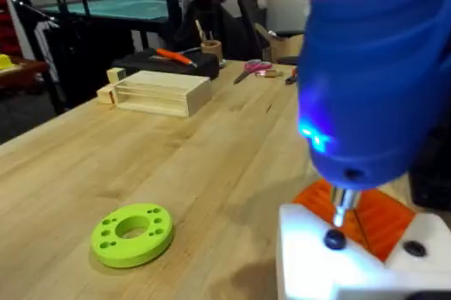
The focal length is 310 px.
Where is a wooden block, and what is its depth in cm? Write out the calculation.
Position in the image: (160, 93)
Opposite edges: (113, 88), (210, 98)
Apparent size = √((210 - 113)² + (98 - 88)²) = 98 px
Physical size ≈ 21.1 cm
Depth = focal length · physical size / apparent size = 310 · 21.1 / 98 = 66.7 cm
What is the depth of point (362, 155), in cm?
9.1
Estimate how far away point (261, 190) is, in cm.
45.3
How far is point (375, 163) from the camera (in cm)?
9.2
